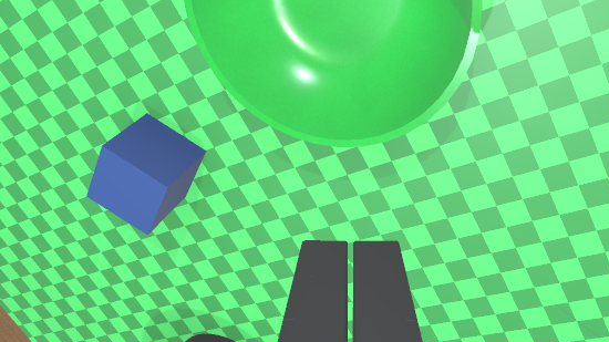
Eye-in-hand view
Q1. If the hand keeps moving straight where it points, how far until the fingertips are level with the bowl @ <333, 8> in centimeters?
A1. 13.1 cm

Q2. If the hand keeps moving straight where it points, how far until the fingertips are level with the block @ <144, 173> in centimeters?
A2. 12.7 cm

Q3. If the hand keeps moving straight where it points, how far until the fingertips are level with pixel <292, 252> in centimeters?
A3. 14.3 cm

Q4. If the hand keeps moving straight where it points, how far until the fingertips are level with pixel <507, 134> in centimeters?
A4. 11.5 cm

